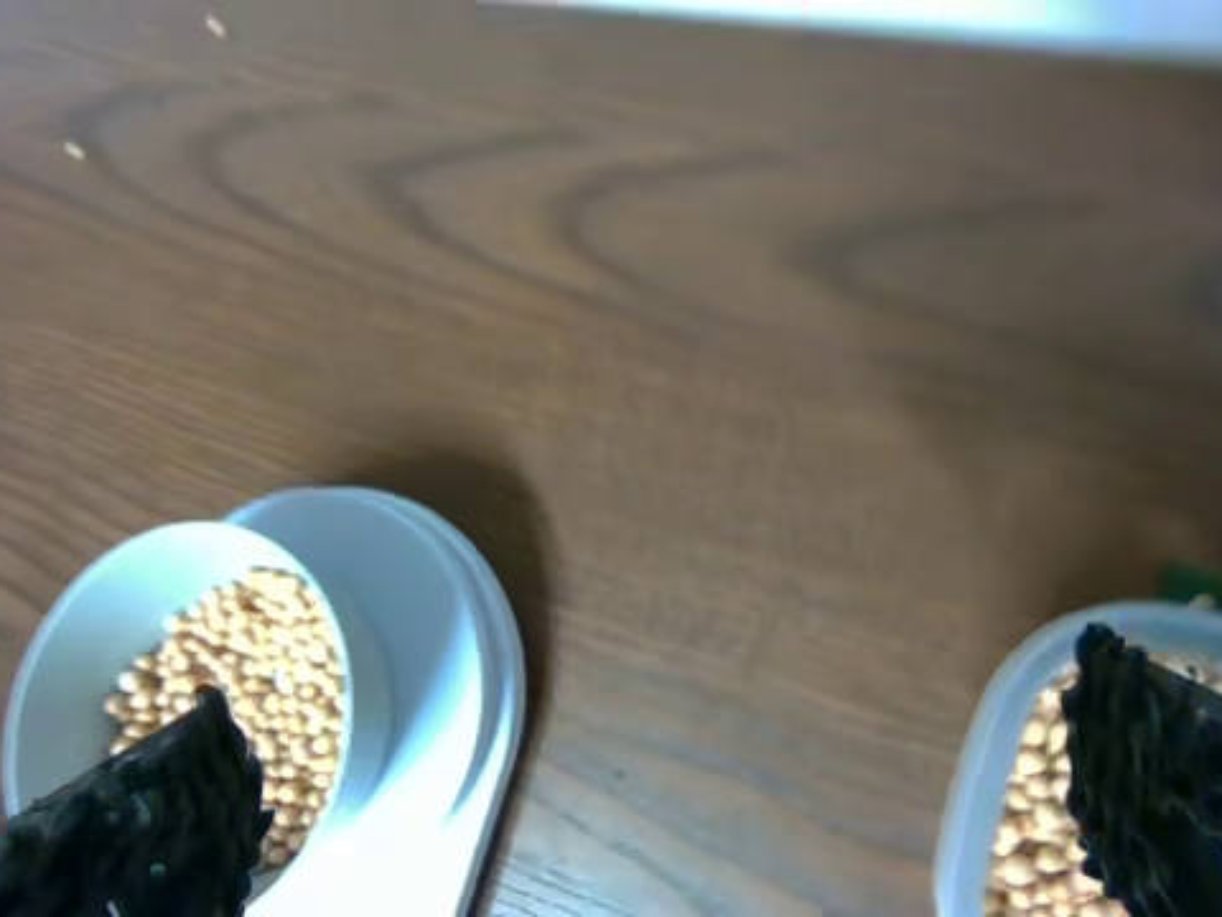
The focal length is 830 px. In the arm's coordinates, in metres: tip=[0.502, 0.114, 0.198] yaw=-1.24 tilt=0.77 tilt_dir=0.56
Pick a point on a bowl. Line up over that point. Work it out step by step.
Bowl: pixel (184, 559)
Going straight down, the gripper lands at: (756, 735)
Gap right in the image ~ -0.180 m
Gap up in the image ~ 0.053 m
Image right, in the arm's axes = (cos(yaw), sin(yaw)) = (cos(-1.24), sin(-1.24)) = (0.325, -0.946)
Image up, in the arm's axes = (-sin(yaw), cos(yaw)) = (0.946, 0.325)
Move = gap right * image right + gap up * image up = -0.180 * (0.325, -0.946) + 0.053 * (0.946, 0.325) = (-0.008, 0.188) m
New position = tip + move = (0.502, 0.114) + (-0.008, 0.188) = (0.494, 0.302) m
Distance to move = sqrt((-0.008)**2 + 0.188**2) = 0.188 m
Lined up before moving (within 0.02 m)? 0.188 >= 0.02, so no
